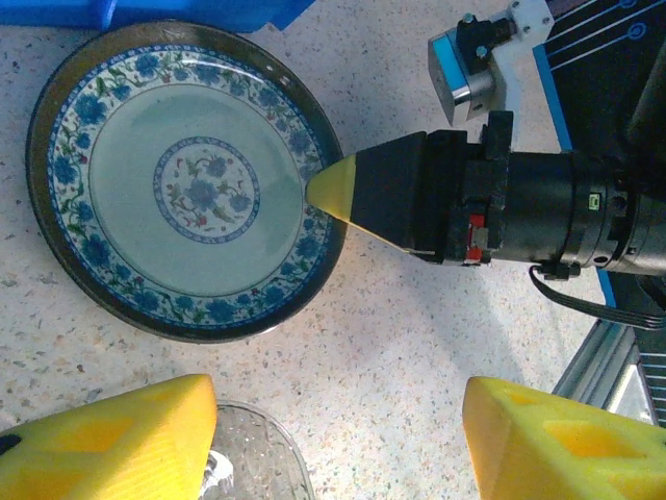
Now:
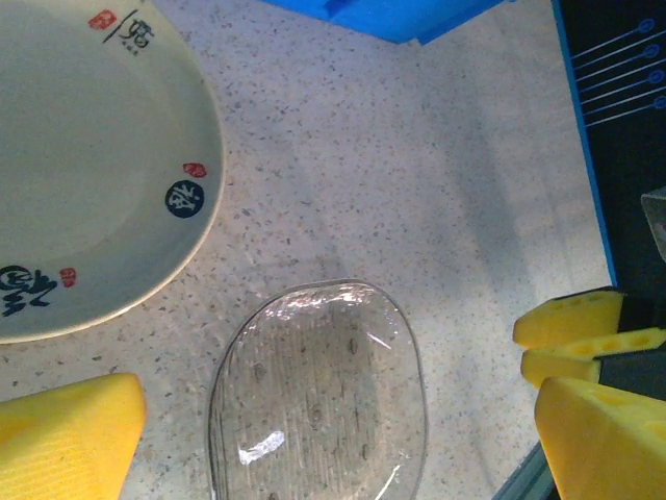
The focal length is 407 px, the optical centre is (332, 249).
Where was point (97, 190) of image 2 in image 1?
out of view
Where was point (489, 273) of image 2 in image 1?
[421, 298]
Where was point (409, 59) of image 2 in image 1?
[273, 50]
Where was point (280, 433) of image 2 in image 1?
out of view
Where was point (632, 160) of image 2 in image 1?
[607, 106]
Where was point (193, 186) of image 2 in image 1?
out of view
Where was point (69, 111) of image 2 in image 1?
out of view
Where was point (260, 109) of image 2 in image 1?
[0, 194]
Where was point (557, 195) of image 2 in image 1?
hidden
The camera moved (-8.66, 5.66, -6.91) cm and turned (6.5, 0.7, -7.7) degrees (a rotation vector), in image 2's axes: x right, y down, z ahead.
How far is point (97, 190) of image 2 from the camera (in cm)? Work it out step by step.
In image 1: out of view, so can't triangulate
Estimated depth ≈ 16.4 cm
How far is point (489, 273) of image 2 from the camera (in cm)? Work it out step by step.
In image 1: (421, 298)
Lens distortion: small
Corrected for the turn = (421, 298) rotated by (-6.5, -0.7, 7.7) degrees = (407, 357)
Parallax in y = 357 − 273 = 84 px
Pixels from centre = 357 − 249 = 108 px
Depth = (focal length × move down − pixels from centre × move ahead) / parallax = (407 × 5.66 − 108 × (-6.91)) / 84 = (2303.62 − (-746.28)) / 84 = 3049.9 / 84 = 36.3 cm
